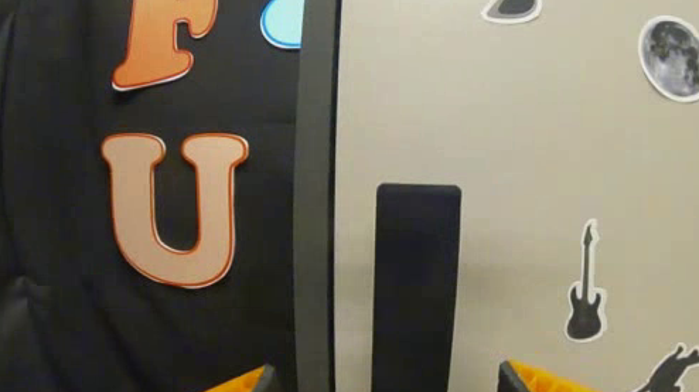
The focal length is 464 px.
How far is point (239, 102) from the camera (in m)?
0.687
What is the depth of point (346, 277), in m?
0.180
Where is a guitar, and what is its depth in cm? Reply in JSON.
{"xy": [584, 295], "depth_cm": 18.3}
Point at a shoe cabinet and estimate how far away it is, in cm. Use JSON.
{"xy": [603, 190], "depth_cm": 18.2}
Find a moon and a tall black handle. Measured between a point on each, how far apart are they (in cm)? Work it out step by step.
Moon: pixel (674, 58), depth ~ 18.1 cm
Tall black handle: pixel (415, 328), depth ~ 17.0 cm
Offset across the image ~ 18.0 cm
Depth offset = 18.1 - 17.0 = 1.1 cm
Distance = sqrt(offset across the image**2 + depth offset**2) = sqrt(18.0**2 + 1.1**2) = 18.0 cm
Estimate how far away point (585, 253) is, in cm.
18.3
